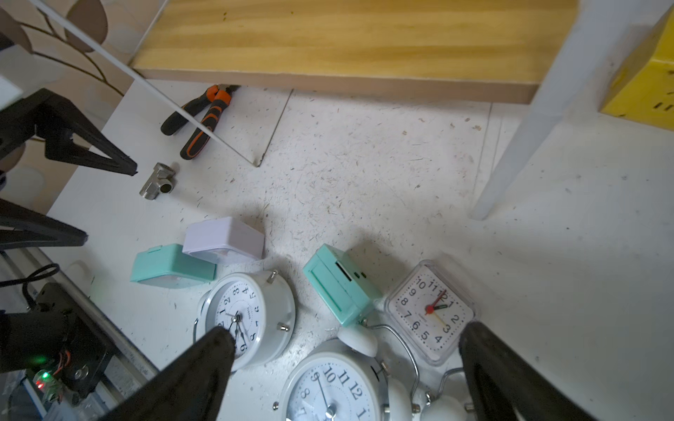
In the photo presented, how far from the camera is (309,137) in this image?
32.6cm

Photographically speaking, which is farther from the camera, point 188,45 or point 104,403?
point 104,403

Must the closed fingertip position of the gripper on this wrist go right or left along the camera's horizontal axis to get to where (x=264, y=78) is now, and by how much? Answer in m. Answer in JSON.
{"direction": "left", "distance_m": 0.050}

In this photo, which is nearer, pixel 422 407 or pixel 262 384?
pixel 422 407

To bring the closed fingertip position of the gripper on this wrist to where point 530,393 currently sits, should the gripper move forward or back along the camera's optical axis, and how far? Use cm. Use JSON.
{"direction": "back", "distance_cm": 3.4}

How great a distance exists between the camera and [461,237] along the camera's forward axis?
9.22 inches

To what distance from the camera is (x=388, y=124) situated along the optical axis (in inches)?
11.69

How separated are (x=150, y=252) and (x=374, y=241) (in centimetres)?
25.5

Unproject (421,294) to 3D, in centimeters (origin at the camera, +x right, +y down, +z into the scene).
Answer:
(7.2, 7.6, 21.7)

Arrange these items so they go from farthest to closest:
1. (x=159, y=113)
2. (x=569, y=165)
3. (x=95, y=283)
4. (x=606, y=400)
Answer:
(x=159, y=113) → (x=95, y=283) → (x=569, y=165) → (x=606, y=400)

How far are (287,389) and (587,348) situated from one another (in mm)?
239

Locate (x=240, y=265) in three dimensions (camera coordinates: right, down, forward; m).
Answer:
(-0.128, 0.069, 0.296)

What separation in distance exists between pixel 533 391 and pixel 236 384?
11.25 inches

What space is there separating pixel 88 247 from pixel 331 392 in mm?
460

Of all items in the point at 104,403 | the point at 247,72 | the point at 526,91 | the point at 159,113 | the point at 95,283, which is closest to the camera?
the point at 526,91

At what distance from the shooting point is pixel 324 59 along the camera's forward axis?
0.131 meters

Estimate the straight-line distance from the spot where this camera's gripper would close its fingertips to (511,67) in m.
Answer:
0.128

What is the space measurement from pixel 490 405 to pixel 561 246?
7.73 inches

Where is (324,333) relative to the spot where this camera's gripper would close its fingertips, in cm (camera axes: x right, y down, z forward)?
(-2.0, 7.4, 15.1)

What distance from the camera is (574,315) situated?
19.2 centimetres

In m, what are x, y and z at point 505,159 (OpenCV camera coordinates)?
(0.092, -0.024, 0.133)

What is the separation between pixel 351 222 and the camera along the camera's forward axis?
10.68 inches

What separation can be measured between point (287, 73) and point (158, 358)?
346mm

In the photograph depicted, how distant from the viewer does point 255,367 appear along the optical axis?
0.253 meters

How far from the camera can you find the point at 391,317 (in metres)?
0.215

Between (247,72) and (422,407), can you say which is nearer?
(247,72)

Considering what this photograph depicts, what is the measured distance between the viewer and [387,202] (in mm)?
266
